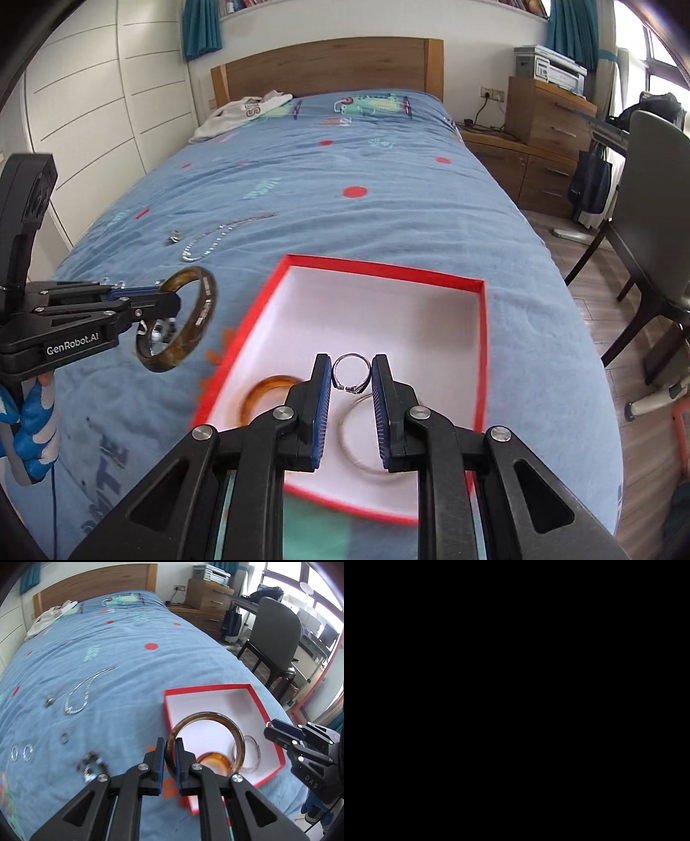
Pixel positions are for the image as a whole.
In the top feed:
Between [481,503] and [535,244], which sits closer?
[481,503]

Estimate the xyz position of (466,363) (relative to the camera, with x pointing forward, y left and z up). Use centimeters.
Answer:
(21.2, -10.0, -6.0)

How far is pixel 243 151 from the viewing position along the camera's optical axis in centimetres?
76.1

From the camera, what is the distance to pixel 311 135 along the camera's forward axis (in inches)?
31.52

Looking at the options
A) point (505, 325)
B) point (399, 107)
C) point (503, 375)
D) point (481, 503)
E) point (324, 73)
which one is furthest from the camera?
point (324, 73)

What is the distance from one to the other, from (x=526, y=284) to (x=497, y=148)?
1330mm

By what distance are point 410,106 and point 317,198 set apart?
0.979 metres

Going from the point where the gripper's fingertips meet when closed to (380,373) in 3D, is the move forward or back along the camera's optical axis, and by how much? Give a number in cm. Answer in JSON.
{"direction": "back", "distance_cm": 3.0}

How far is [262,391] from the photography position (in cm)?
21.2

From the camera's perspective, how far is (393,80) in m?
1.220

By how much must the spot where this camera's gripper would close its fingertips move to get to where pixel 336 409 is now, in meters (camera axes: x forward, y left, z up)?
(0.074, 0.013, -0.057)

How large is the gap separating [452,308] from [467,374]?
2.70 inches

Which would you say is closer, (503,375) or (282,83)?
(503,375)

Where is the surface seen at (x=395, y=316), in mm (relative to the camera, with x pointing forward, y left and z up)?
(258, -44, -23)

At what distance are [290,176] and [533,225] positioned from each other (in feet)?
4.598

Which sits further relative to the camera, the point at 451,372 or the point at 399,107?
the point at 399,107

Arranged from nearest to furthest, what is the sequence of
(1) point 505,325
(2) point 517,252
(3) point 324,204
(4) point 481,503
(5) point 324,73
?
(4) point 481,503
(1) point 505,325
(2) point 517,252
(3) point 324,204
(5) point 324,73

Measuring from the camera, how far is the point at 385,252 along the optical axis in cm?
32.7

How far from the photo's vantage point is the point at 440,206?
40.3 centimetres

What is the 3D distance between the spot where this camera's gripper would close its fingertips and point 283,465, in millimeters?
72

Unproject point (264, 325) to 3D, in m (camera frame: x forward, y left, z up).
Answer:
(0.253, 0.086, -0.030)

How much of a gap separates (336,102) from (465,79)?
88.4 cm

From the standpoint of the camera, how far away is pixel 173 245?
386 millimetres

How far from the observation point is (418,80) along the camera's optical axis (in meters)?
1.192

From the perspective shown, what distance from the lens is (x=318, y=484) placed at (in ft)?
0.527

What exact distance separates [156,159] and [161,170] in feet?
2.473

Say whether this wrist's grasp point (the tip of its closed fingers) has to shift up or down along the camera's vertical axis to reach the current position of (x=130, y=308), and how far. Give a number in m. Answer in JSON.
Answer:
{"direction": "up", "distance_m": 0.028}
